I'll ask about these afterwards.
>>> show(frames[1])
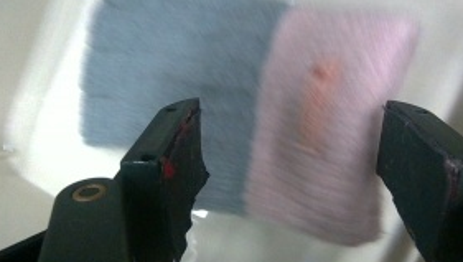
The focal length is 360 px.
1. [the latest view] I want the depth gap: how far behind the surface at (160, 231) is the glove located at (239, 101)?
~2.9 inches
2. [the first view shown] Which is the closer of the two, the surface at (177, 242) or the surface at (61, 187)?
The surface at (177, 242)
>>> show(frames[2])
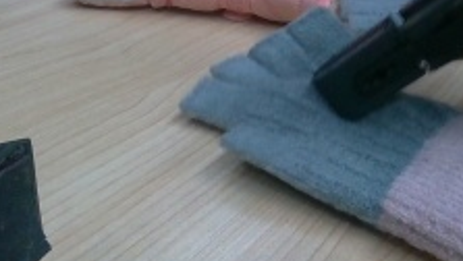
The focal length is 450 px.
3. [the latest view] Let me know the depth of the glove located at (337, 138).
~7.4 inches
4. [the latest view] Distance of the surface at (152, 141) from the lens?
~8.0 inches
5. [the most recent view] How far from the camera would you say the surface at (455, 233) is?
~5.8 inches
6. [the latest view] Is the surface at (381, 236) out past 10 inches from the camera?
No
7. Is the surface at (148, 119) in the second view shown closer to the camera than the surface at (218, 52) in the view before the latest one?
No
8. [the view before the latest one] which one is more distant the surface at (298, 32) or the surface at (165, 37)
The surface at (165, 37)
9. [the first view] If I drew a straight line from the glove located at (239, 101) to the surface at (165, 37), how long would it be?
~1.9 inches
